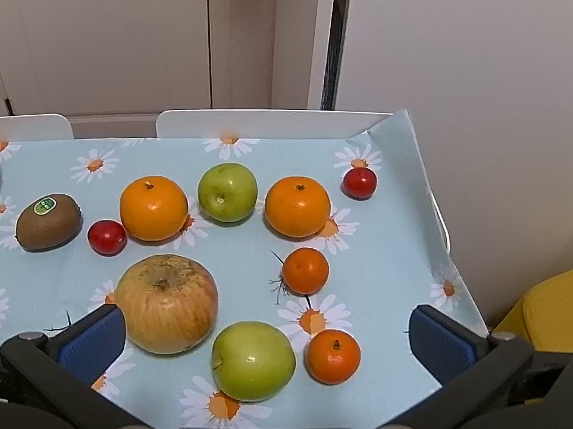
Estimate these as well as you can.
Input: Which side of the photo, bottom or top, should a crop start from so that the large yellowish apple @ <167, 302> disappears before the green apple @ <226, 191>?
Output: bottom
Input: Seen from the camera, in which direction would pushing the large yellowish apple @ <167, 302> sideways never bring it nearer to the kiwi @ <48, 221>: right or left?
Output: right
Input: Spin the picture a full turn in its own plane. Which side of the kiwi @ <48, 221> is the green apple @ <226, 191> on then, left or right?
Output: right
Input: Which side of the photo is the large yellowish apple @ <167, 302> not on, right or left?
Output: right
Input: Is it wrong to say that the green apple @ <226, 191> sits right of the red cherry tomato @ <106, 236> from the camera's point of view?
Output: no
